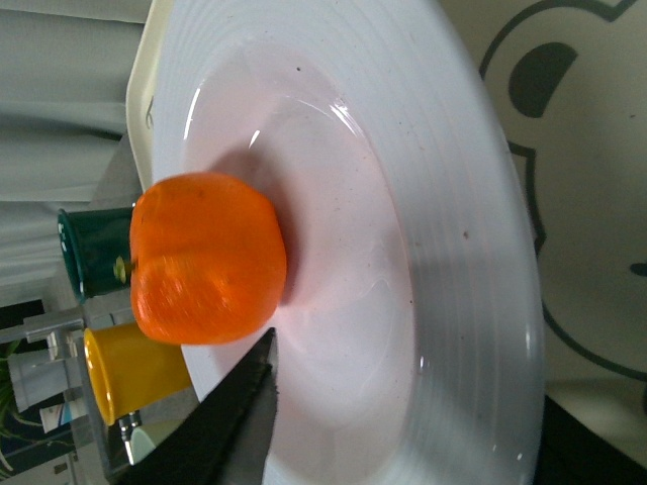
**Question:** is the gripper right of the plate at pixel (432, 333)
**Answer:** No

